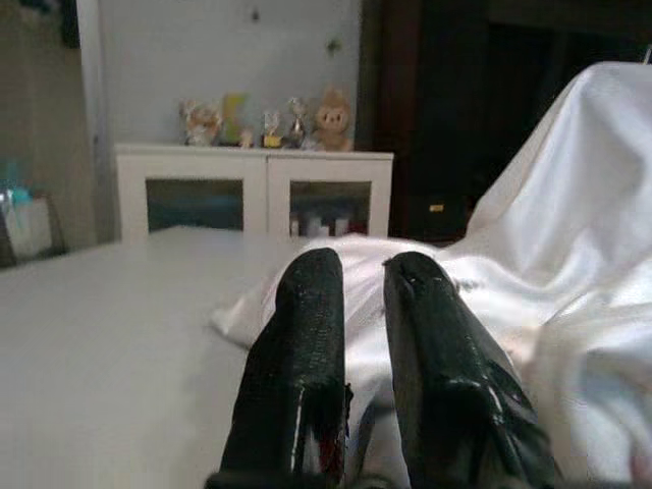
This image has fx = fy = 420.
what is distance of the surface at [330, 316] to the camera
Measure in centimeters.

7.0 cm from the camera.

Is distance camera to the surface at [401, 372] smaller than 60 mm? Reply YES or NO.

NO

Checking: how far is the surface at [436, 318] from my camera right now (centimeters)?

Estimated at 6.8 cm.

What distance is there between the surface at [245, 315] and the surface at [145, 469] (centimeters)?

Approximately 16.8 cm.

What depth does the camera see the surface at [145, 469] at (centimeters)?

Looks like 22.3 cm.

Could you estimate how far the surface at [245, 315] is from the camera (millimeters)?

Approximately 379 mm.

